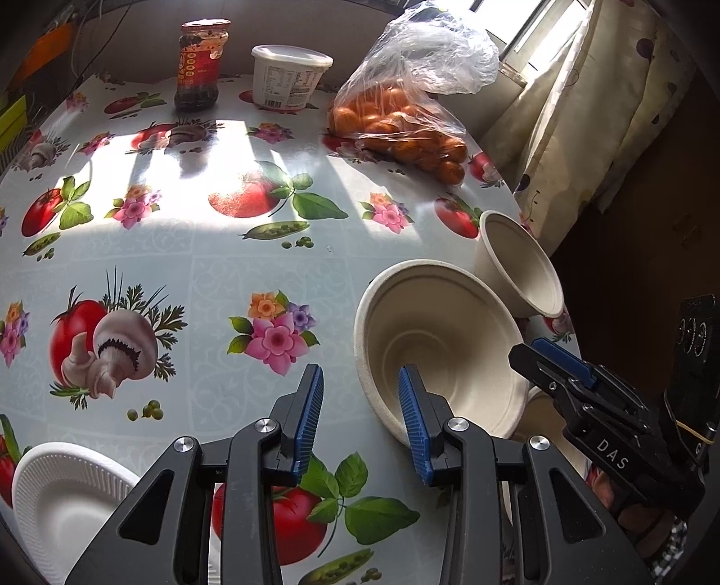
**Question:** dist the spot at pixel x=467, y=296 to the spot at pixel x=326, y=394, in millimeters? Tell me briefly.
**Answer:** Looks like 122mm.

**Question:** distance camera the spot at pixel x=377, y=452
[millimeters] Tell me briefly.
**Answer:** Looks like 161mm.

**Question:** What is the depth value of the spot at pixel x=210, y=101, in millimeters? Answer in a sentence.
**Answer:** That's 267mm.

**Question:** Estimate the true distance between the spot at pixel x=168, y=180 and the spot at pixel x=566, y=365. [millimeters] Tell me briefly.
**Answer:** Somewhere around 367mm.

